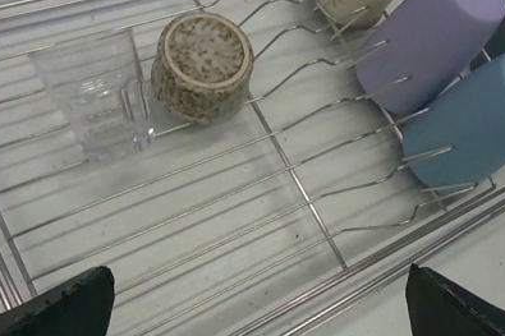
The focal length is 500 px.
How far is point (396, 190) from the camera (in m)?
0.434
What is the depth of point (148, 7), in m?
0.414
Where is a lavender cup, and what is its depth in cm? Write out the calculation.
Pixel: (441, 28)
Opposite edges: (400, 5), (463, 68)
Apparent span = sqrt((463 - 400)^2 + (68 - 5)^2) = 89 px
Actual span: about 6.7 cm
Depth = focal length * actual span / apparent span = 500 * 6.7 / 89 = 37.6 cm
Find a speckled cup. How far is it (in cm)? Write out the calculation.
Pixel: (202, 67)
Opposite edges: (190, 120), (216, 15)
Apparent span = sqrt((216 - 190)^2 + (120 - 15)^2) = 108 px
Actual span: about 7.5 cm
Depth = focal length * actual span / apparent span = 500 * 7.5 / 108 = 34.7 cm
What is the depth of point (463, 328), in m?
0.105
